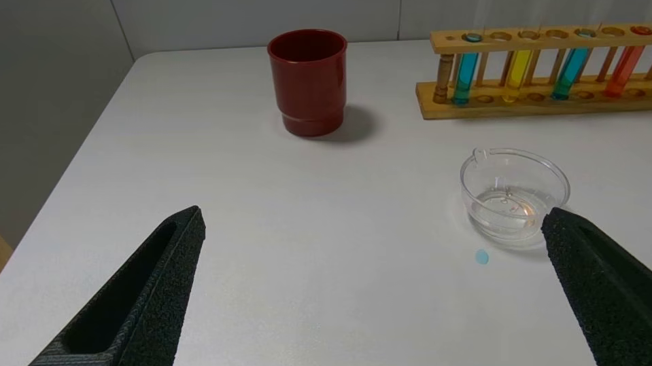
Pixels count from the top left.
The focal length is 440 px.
Can I get the width of the dark red cup located at (307, 79)? Report lengths in centimetres.

7.5

Along whichever side is longest, how long is the dark red cup located at (307, 79)? Report lengths in centimetres.

11.7

ok so the dark red cup located at (307, 79) and the small blue drop located at (481, 257), which one is further away from the camera in this shot

dark red cup

Distance of the yellow-pigment test tube located at (517, 70) from the lens? Report lengths in centimetres.

49.0

